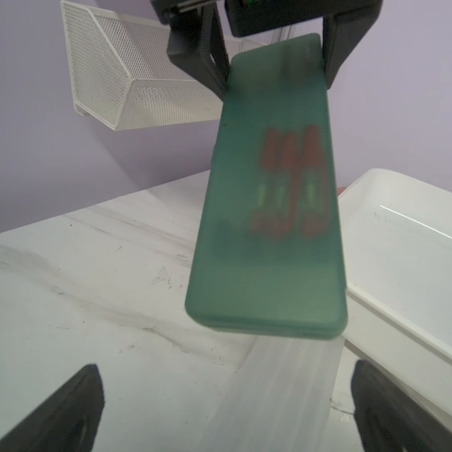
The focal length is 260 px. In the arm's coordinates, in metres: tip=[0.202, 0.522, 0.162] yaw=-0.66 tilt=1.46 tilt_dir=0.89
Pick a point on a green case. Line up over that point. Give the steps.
Green case: pixel (268, 266)
Where the gripper would land: below the picture
Error right in the picture ≈ 0.016 m
Error up in the picture ≈ 0.038 m
Picture right, in the arm's axes = (cos(yaw), sin(yaw)) = (cos(-0.66), sin(-0.66)) = (0.790, -0.613)
Picture up, in the arm's axes = (-sin(yaw), cos(yaw)) = (0.613, 0.790)
Move = error right × picture right + error up × picture up = 0.016 × (0.790, -0.613) + 0.038 × (0.613, 0.790) = (0.036, 0.020) m
Target = tip + move = (0.202, 0.522) + (0.036, 0.020) = (0.238, 0.542) m
Distance to move = √(0.036² + 0.020²) = 0.041 m
Already lined up (within 0.02 m)? 0.041 ≥ 0.02, so no
